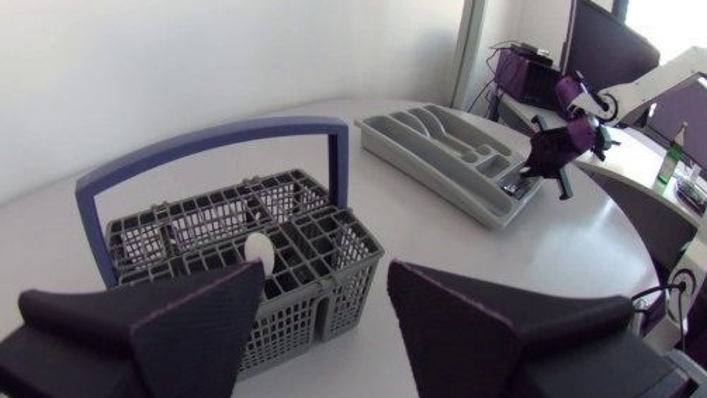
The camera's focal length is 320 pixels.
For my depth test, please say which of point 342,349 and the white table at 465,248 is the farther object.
the white table at 465,248

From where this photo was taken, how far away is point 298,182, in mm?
325 mm

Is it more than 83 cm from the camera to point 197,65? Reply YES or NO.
NO

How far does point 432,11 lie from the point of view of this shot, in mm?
1023 mm

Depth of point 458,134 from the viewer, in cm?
75.9 cm

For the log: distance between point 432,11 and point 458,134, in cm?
59.7 cm

